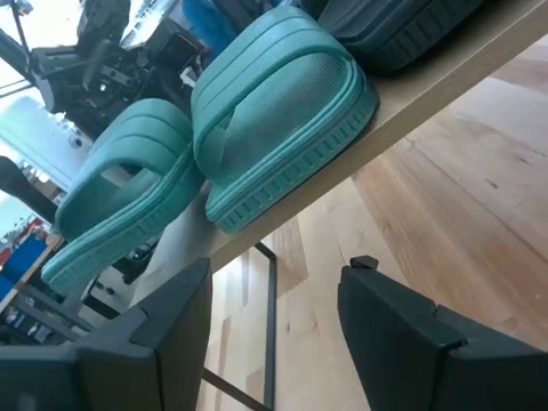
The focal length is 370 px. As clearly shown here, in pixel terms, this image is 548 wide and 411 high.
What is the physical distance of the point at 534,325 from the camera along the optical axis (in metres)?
0.216

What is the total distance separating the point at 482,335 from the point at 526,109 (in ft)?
1.110

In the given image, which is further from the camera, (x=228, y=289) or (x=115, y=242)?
(x=228, y=289)

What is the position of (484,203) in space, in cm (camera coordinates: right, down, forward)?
(16.0, -0.1, 29.8)

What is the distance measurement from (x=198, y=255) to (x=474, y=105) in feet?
1.029

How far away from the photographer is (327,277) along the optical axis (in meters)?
0.373

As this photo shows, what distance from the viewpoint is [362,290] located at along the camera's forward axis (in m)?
0.088

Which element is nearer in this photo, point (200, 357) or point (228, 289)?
point (200, 357)

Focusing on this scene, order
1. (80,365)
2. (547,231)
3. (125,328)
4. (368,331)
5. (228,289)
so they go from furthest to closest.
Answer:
1. (228,289)
2. (547,231)
3. (368,331)
4. (125,328)
5. (80,365)

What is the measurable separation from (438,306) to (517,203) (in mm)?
245

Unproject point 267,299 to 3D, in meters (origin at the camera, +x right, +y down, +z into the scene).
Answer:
(-0.008, 0.106, 0.419)

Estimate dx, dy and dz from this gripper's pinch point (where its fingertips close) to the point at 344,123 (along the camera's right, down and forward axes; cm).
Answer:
(3.5, -6.0, 8.3)

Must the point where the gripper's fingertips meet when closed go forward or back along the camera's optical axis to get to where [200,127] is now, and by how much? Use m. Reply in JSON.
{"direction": "forward", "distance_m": 0.087}

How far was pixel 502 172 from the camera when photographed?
30.6cm

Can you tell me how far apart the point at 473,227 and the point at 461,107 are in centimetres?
16.3

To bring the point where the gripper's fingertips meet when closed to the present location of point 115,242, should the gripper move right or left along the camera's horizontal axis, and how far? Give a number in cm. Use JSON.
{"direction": "left", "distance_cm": 9.3}

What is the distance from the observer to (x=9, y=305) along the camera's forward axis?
2.685 meters

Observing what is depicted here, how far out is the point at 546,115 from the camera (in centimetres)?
31.4

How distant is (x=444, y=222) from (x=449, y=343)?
10.83 inches

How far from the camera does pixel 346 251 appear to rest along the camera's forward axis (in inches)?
14.82

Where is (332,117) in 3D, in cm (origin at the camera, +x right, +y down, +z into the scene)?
(2.9, -4.4, 18.8)

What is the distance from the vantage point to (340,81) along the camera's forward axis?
0.196m

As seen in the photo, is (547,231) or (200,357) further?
(547,231)

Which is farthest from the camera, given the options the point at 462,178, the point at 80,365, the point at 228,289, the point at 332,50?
the point at 228,289

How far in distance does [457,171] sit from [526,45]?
0.167 m

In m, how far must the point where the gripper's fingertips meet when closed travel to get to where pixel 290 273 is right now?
0.319

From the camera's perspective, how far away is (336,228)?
1.365 ft
